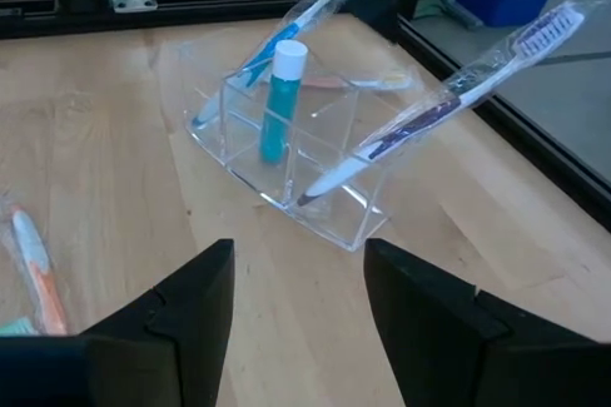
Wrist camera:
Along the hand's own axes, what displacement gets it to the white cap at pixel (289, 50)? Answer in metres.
0.009 m right, then 0.045 m up, then 0.192 m forward.
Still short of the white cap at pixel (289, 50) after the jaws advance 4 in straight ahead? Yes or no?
Yes.
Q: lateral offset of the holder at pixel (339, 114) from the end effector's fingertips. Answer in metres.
0.065 m right.
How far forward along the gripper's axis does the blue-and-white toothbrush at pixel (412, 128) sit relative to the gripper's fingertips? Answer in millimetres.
98 mm.
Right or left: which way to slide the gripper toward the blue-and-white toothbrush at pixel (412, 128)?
Right.
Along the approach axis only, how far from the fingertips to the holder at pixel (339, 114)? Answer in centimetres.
29.2 cm.
